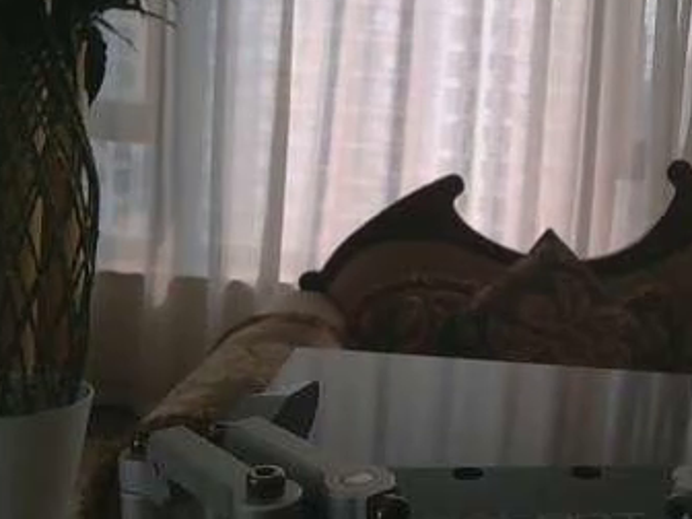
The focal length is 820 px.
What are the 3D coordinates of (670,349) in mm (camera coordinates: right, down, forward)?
(693, 194, 1675)

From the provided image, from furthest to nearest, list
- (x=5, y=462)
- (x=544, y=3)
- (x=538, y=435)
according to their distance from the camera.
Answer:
(x=544, y=3), (x=5, y=462), (x=538, y=435)

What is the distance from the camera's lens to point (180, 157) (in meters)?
2.57

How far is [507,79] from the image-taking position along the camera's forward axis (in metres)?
2.42

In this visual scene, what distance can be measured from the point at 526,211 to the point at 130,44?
129.8 centimetres

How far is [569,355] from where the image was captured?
151.7cm

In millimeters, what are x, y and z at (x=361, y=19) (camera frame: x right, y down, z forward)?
(48, -729, 2440)

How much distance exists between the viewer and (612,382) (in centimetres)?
66.3

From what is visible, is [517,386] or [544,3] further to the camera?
[544,3]

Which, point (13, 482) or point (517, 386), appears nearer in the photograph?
point (517, 386)

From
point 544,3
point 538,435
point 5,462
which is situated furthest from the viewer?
point 544,3

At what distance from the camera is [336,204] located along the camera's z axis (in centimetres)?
253.7

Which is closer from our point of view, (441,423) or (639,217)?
(441,423)

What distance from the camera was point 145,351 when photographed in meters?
2.69

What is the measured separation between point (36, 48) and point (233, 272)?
0.99 metres

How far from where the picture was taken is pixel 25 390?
1937mm

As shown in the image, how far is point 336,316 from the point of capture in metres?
1.73

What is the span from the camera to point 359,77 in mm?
2468

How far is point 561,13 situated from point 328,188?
2.930ft

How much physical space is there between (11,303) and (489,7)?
1521 mm

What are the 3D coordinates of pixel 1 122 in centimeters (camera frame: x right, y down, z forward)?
(-72.4, -29.5, 182.4)

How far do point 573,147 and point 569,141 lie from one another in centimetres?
2.3

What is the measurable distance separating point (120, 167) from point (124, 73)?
291 millimetres
